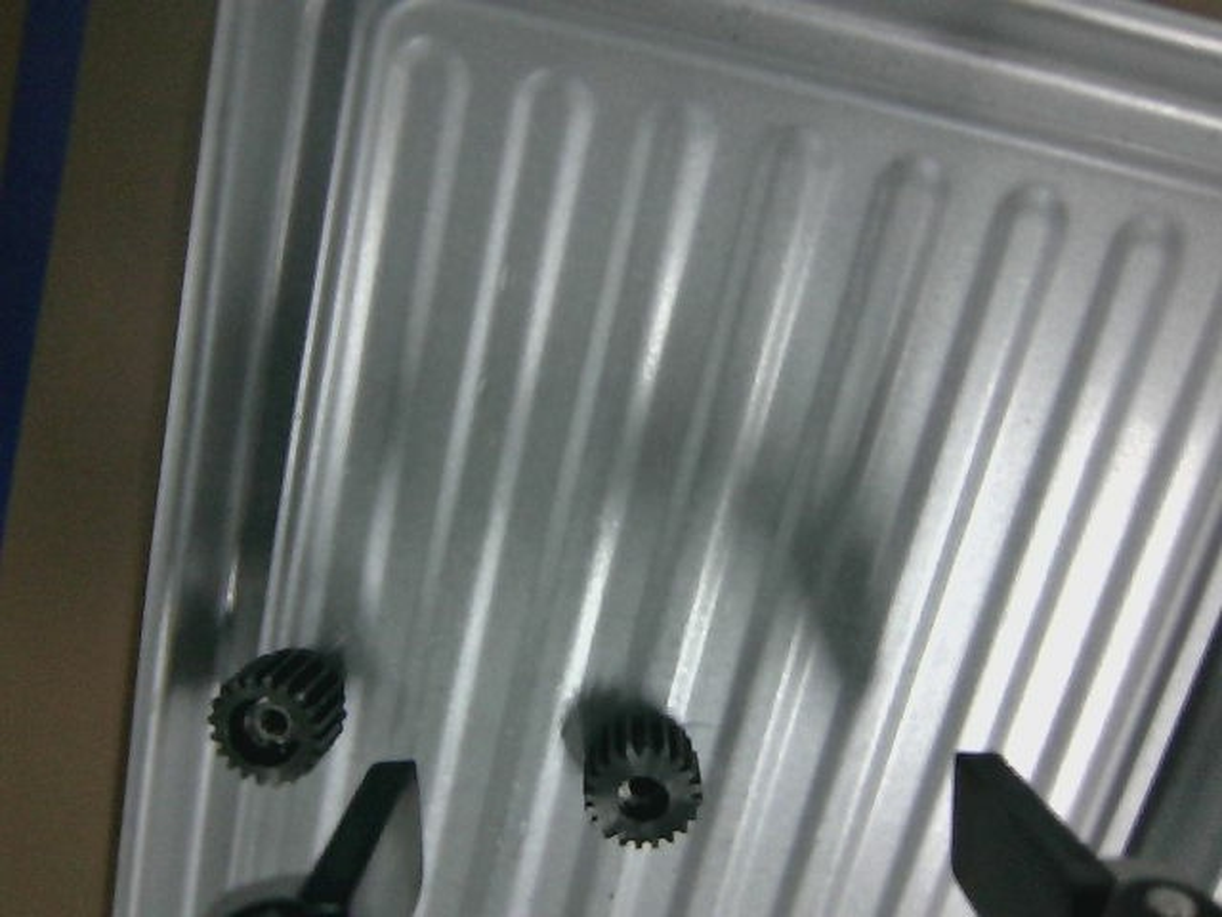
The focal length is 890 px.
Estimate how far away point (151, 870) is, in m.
0.174
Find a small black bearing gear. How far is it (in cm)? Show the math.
Location: (277, 715)
Opposite edges: (246, 665), (318, 759)
Span in the image = sqrt((318 - 246)^2 + (759 - 665)^2) = 118 px
True span: about 2.1 cm
Depth = focal length * true span / span in the image = 890 * 2.1 / 118 = 15.8 cm
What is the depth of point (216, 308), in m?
0.152
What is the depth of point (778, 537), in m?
0.159
